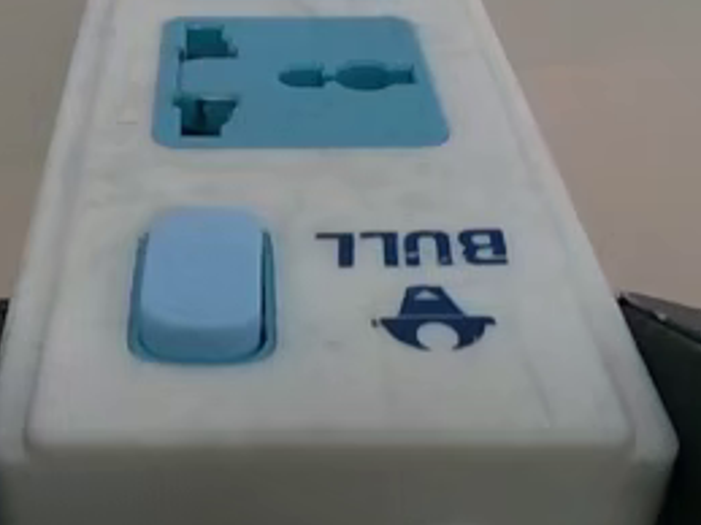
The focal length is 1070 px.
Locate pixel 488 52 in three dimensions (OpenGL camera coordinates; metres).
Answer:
(0.016, 0.025, -0.131)

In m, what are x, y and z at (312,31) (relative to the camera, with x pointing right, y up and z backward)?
(-0.005, 0.029, -0.132)

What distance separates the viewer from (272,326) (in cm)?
8.8

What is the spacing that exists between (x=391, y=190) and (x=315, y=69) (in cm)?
2.6

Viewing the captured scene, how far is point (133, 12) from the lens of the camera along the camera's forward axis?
5.33 inches

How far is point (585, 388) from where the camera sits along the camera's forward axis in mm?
86

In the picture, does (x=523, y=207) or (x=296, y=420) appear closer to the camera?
(x=296, y=420)

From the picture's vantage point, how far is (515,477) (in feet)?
0.273

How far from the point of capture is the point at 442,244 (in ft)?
0.323

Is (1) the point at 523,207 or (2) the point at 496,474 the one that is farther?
(1) the point at 523,207

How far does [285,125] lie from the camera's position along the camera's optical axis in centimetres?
11.4

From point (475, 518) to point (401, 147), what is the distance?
0.041 m

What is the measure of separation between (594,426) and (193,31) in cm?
7.3

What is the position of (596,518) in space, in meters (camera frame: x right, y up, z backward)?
(0.019, -0.020, -0.087)

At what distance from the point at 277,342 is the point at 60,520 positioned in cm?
2.2

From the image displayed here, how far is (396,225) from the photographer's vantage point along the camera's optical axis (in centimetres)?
10.0

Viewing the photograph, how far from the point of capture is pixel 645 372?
0.090 meters

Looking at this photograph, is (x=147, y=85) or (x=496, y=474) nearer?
(x=496, y=474)

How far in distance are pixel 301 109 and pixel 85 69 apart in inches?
1.08

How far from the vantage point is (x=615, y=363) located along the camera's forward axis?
89mm
